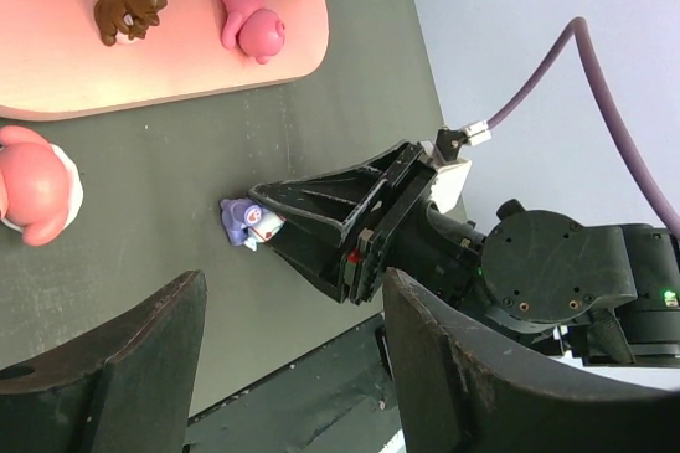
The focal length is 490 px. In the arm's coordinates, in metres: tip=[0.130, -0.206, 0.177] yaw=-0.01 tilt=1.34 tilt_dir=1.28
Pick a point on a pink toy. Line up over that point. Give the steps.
Pink toy: at (27, 186)
Where the gripper would land: (49, 324)
Offset right in the picture ≈ -0.035 m
Offset up in the picture ≈ 0.058 m
Picture right, in the arm's axes = (cos(yaw), sin(yaw)) = (cos(-0.01), sin(-0.01)) = (1.000, -0.010)
Picture up, in the arm's axes = (-sin(yaw), cos(yaw)) = (0.010, 1.000)
Move = offset right · picture right + offset up · picture up = -0.035 · (1.000, -0.010) + 0.058 · (0.010, 1.000) = (-0.034, 0.058) m
New position = tip + move = (0.130, -0.206) + (-0.034, 0.058) = (0.096, -0.148) m
Length of the move = √((-0.034)² + 0.058²) = 0.067 m
Lined up before the move (within 0.02 m)? 0.067 ≥ 0.02, so no
